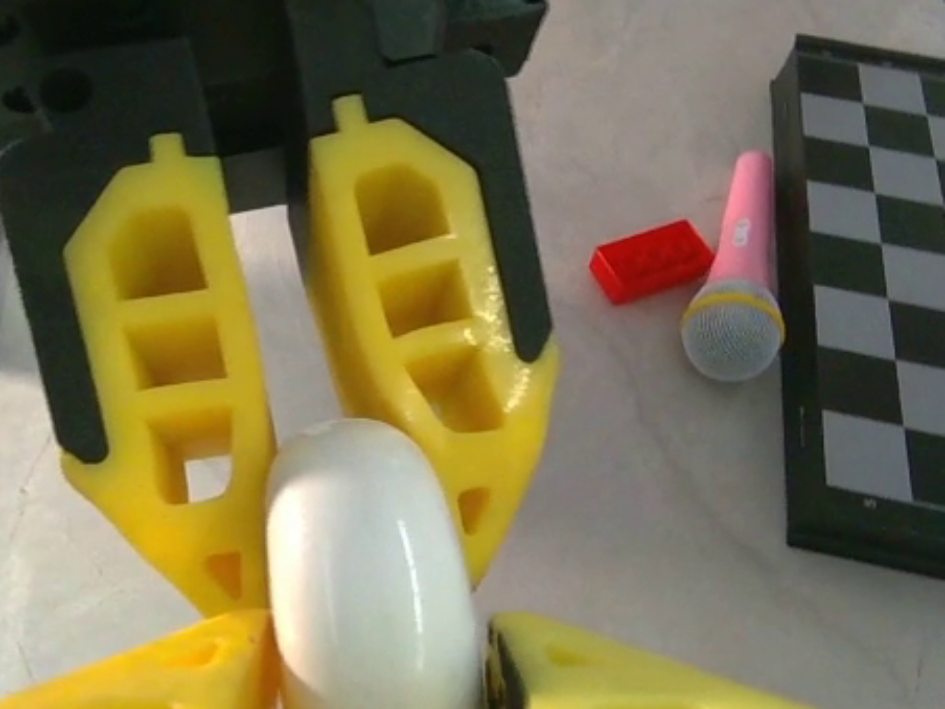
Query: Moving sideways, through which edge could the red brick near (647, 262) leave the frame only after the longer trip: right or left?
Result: left
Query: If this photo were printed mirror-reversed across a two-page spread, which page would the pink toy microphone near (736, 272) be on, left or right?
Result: left
